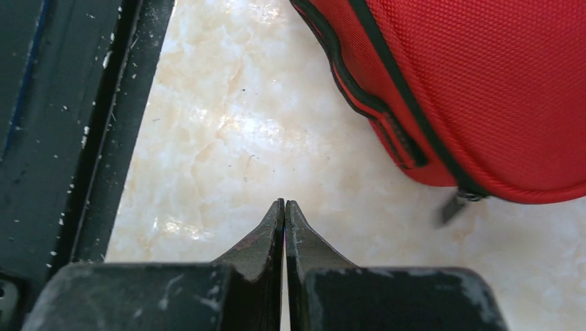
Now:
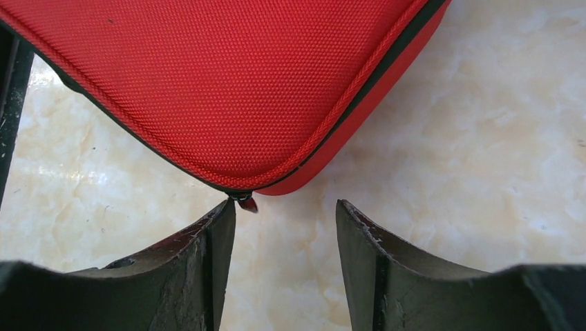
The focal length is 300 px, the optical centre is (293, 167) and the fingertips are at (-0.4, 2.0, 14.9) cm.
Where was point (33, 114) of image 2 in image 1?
[178, 39]
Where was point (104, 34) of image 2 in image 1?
out of view
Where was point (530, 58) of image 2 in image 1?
out of view
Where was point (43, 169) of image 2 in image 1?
[185, 101]
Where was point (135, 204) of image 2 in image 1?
[282, 159]
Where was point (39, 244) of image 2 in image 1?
[177, 179]
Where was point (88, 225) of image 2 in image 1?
[230, 170]
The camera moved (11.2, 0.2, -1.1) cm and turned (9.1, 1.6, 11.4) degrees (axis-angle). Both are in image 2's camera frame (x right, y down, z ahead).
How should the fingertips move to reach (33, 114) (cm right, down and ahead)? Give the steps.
Same point in image 1: (178, 39)
Lens distortion: small
Without the rotation = (178, 39) rotated by (-9.1, -1.6, -11.4) degrees = (156, 115)
Disparity in x = 156 − 33 = 123 px
Pixels from centre = 156 − 293 = -137 px
Depth = (focal length × move right − pixels from centre × move ahead) / disparity = (300 × 11.2 − (-137) × (-1.1)) / 123 = (3360 − 150.7) / 123 = 3209.3 / 123 = 26.1 cm
Right of the camera ≈ -23.0 cm
Down from the camera ≈ -4.7 cm
From the fingertips = (right, down, depth) − fingertips = (-23.0, -4.7, 26.1) − (-0.4, 2.0, 14.9) = (-22.6, -6.7, 11.2) cm
Is that point where the fingertips would close? no
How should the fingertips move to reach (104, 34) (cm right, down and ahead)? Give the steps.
Same point in image 1: out of view, so can't triangulate
Estimated depth ≈ 13.2 cm
Right of the camera ≈ -8.5 cm
Down from the camera ≈ -5.9 cm
From the fingertips = (right, down, depth) − fingertips = (-8.5, -5.9, 13.2) − (-0.4, 2.0, 14.9) = (-8.1, -7.9, -1.7) cm
Is that point where the fingertips would close? no
